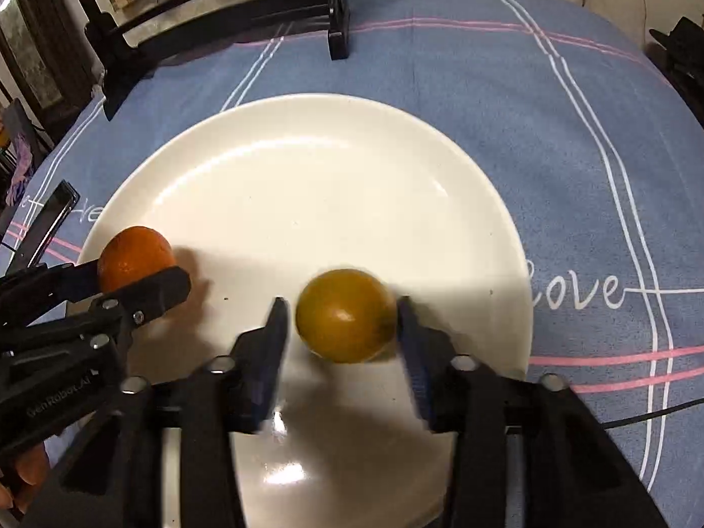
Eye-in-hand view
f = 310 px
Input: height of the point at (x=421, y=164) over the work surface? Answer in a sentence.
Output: Relative to the work surface, the height of the point at (x=421, y=164) is 2.3 cm.
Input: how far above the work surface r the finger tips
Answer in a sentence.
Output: The tool tip's height over the work surface is 1.9 cm.
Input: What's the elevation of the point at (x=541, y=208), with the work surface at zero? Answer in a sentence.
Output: The point at (x=541, y=208) is 0.0 cm above the work surface.
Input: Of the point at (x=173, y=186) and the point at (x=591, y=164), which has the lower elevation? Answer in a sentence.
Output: Of the point at (x=173, y=186) and the point at (x=591, y=164), the point at (x=591, y=164) is lower.
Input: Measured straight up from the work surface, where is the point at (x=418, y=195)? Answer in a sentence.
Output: The point at (x=418, y=195) is 1.5 cm above the work surface.
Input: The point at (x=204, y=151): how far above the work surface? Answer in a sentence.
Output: Measured up from the work surface, the point at (x=204, y=151) is at 3.0 cm.
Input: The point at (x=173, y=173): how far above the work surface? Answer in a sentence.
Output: Relative to the work surface, the height of the point at (x=173, y=173) is 3.0 cm.
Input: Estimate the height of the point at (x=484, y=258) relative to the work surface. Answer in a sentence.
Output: Relative to the work surface, the height of the point at (x=484, y=258) is 2.3 cm.
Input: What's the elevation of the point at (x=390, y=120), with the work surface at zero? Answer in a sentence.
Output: Measured up from the work surface, the point at (x=390, y=120) is at 3.2 cm.
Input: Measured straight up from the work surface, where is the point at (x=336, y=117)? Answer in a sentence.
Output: The point at (x=336, y=117) is 2.9 cm above the work surface.
